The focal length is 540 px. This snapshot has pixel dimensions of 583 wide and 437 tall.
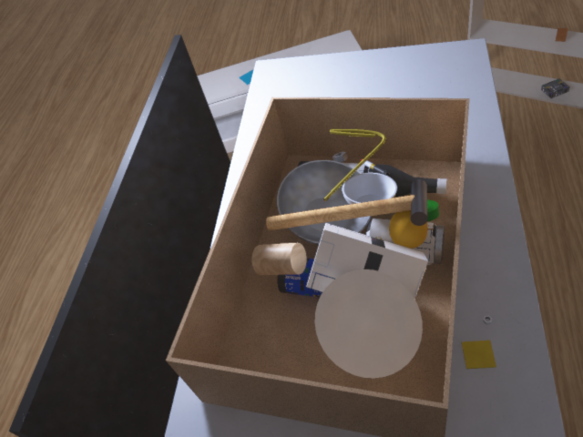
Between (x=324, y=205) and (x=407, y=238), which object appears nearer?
(x=407, y=238)

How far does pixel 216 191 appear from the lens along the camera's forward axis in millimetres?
1738

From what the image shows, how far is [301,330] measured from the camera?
0.964m

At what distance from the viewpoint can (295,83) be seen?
1.430 metres

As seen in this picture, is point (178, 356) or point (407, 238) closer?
point (178, 356)

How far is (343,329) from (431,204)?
0.331 meters

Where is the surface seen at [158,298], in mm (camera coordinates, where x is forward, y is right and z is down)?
(1311, -327, 195)

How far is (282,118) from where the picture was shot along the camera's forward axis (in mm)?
1170

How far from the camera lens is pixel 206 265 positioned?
885 millimetres

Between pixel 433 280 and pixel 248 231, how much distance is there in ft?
1.186

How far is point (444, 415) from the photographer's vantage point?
2.273 ft

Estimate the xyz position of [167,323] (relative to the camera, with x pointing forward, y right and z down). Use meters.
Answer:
(1.355, -0.315, 0.266)

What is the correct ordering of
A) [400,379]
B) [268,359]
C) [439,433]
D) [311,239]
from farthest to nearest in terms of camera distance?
[311,239] → [268,359] → [400,379] → [439,433]

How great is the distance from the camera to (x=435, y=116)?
1.066 metres

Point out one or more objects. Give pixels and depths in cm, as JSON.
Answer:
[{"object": "hammer", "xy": [360, 210], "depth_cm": 91.7}, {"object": "tile", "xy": [478, 354], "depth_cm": 87.7}, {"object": "bowl", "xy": [368, 188], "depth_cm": 102.9}]

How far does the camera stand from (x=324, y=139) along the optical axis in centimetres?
119.0

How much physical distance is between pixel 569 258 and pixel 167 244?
4.708ft

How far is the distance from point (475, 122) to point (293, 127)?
0.415 m
